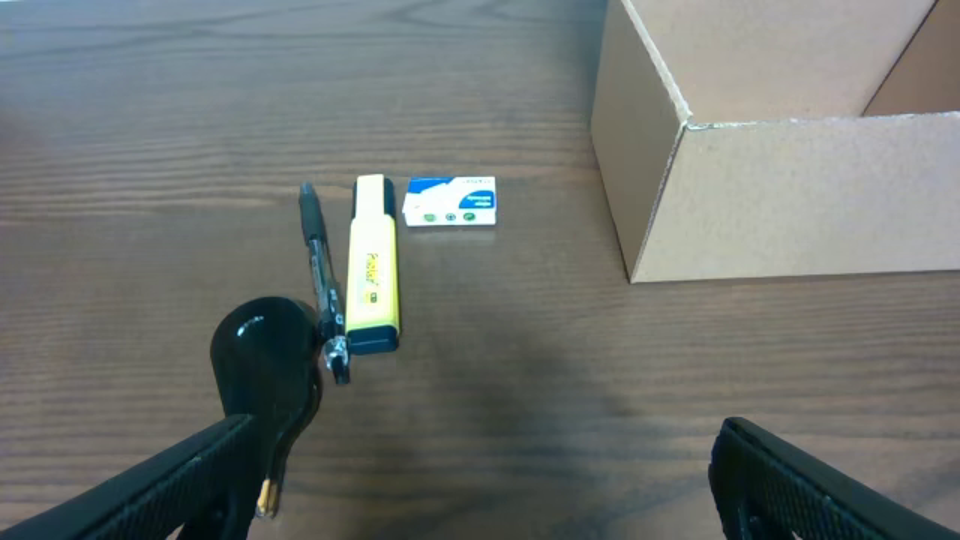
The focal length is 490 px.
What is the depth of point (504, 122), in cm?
34.9
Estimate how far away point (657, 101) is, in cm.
19.9
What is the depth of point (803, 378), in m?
0.222
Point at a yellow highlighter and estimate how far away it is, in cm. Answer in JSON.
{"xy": [371, 272], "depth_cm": 24.9}
